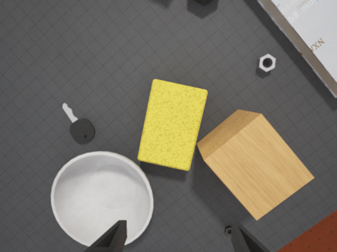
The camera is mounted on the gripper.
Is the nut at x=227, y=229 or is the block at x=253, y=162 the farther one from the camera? The nut.
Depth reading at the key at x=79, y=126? Roughly 24.1 centimeters.
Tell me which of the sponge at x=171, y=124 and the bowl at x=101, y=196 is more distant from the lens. The bowl.
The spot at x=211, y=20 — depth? Roughly 22.4 centimeters.
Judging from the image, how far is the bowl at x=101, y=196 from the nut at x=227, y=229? Roughly 15.7 centimeters.
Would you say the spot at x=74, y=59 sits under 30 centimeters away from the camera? Yes.
